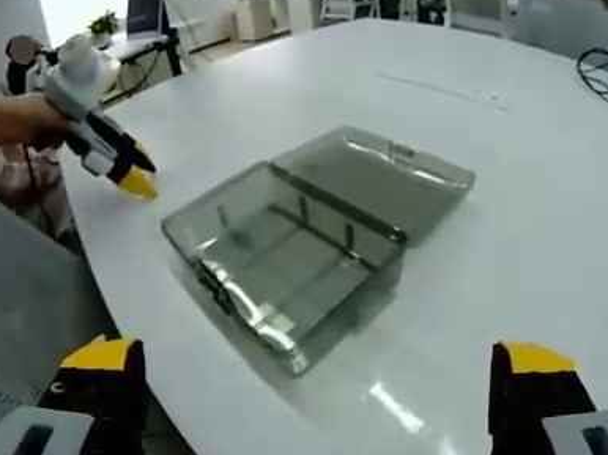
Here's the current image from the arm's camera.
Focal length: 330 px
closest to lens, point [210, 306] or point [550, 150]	Point [210, 306]
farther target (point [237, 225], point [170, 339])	Point [237, 225]
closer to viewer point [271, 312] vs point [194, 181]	Point [271, 312]
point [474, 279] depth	232 millimeters
